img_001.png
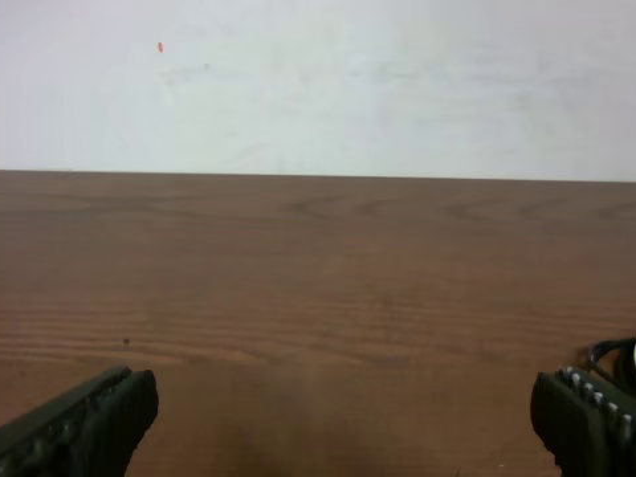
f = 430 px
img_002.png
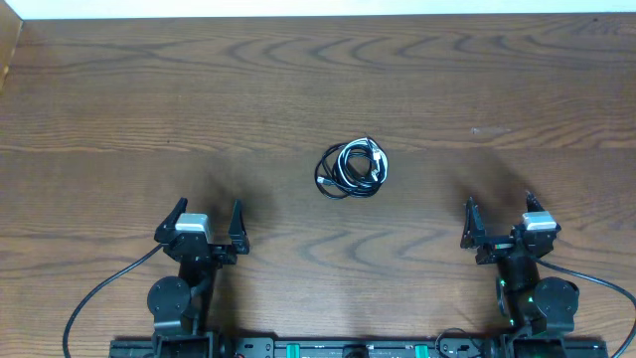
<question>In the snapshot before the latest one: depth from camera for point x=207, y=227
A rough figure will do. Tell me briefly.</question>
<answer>Estimated at 491 mm.</answer>
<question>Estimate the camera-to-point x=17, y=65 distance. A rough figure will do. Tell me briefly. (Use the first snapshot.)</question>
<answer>It's 564 mm away.</answer>
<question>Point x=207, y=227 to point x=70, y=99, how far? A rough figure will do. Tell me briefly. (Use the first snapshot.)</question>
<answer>Roughly 277 mm in a straight line.</answer>
